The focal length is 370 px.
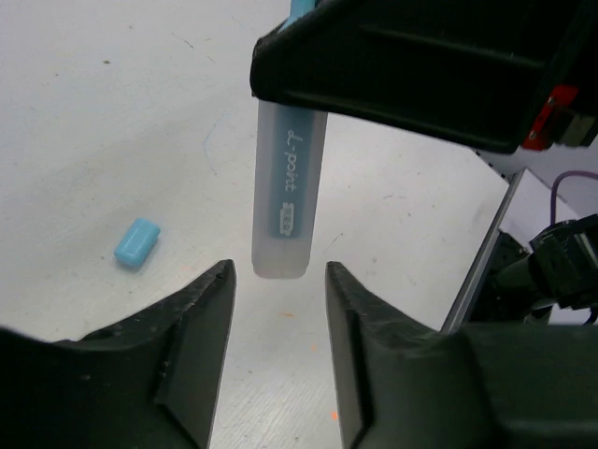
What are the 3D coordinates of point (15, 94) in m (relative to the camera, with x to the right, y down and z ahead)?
(-0.266, -0.129, 0.349)

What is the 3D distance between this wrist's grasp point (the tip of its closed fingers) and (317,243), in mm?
256

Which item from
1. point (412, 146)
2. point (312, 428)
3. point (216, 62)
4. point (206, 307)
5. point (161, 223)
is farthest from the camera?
point (412, 146)

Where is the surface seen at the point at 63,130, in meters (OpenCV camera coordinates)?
(-0.221, -0.094, 0.351)

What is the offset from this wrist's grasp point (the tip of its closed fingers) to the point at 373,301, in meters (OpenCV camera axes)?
(0.027, 0.003, -0.050)

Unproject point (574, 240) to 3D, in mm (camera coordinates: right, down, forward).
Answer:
(283, 13, 364)

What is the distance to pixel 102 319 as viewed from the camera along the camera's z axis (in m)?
0.288

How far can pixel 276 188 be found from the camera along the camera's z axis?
0.424 feet

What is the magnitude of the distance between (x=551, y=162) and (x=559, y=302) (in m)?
0.336

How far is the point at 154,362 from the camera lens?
0.230ft

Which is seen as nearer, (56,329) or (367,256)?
(56,329)

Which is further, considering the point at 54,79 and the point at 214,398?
the point at 54,79

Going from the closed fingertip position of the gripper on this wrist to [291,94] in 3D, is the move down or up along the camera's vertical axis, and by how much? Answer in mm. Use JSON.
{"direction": "up", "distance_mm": 56}

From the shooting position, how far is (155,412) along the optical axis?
7.1 centimetres

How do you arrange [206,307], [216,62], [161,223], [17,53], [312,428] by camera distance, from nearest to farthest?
[206,307]
[312,428]
[161,223]
[17,53]
[216,62]

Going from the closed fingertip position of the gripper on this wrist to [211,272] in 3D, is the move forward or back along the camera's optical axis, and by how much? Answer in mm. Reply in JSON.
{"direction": "back", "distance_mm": 21}

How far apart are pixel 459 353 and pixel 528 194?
69.1cm

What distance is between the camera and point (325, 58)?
10.4 cm

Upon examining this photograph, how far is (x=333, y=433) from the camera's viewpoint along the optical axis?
12.44 inches

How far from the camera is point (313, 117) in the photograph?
0.393 feet

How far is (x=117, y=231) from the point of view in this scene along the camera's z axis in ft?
1.068

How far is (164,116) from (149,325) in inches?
14.59

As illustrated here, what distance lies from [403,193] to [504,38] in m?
0.411

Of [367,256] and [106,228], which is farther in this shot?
[367,256]

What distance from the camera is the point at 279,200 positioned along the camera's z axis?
0.131m

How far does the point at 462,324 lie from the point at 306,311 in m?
0.191

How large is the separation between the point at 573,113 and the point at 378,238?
0.344 meters
